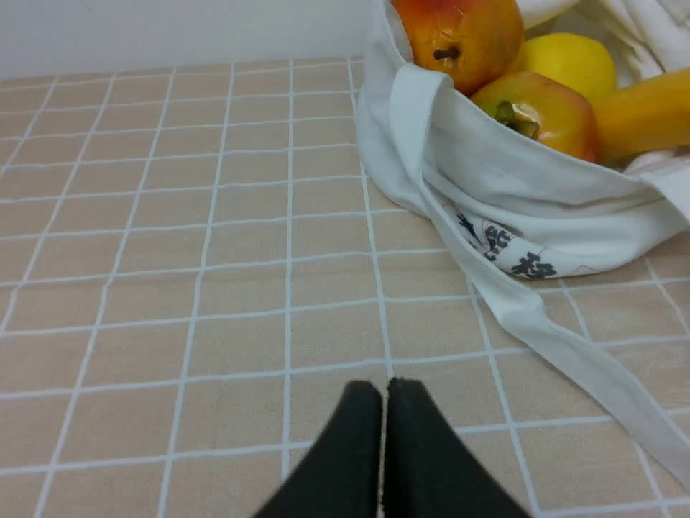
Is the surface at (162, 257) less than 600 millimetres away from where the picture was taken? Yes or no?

Yes.

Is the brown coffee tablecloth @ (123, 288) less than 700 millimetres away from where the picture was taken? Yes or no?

Yes.

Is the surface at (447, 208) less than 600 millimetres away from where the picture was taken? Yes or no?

Yes.

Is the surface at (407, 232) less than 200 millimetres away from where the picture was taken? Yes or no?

No.

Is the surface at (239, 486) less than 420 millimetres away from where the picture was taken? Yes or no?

Yes.

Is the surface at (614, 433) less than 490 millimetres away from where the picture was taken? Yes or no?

Yes.

